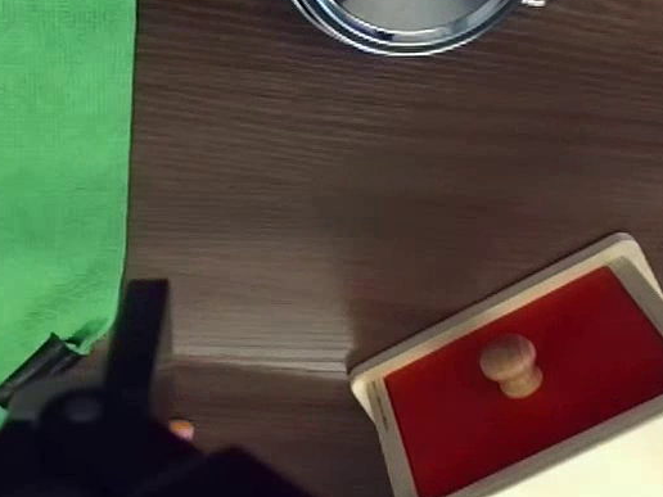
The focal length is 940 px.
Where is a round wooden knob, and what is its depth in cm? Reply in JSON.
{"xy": [508, 352], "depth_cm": 39.5}
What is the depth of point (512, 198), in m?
0.43
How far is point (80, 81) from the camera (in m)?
0.40
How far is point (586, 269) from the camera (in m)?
0.44
